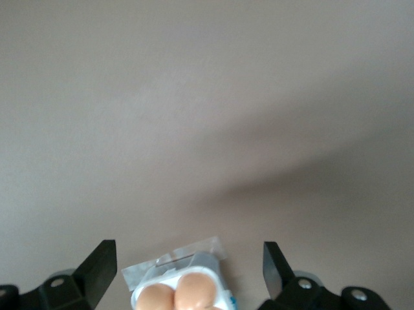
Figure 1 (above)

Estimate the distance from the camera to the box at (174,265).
292 millimetres.
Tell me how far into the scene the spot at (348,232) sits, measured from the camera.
269 millimetres.
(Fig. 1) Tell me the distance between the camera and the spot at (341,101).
246 millimetres.
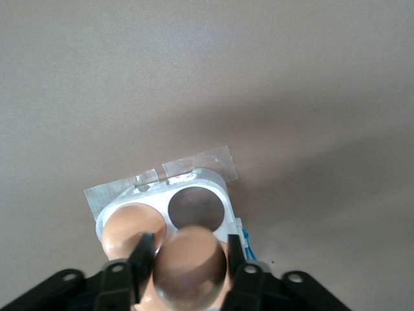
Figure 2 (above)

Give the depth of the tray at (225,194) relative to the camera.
182 millimetres.
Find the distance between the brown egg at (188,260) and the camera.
140 millimetres.
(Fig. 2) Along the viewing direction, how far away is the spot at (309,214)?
214 millimetres.
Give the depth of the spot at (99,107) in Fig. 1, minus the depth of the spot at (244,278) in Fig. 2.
164 millimetres.
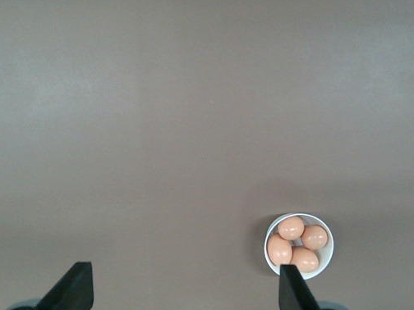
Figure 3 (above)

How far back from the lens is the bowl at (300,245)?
559 millimetres.
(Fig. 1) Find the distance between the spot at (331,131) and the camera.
252 millimetres.
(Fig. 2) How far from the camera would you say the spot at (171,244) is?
152 millimetres.
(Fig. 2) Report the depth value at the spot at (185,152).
204 millimetres.
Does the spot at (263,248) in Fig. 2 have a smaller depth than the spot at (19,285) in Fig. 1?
Yes.
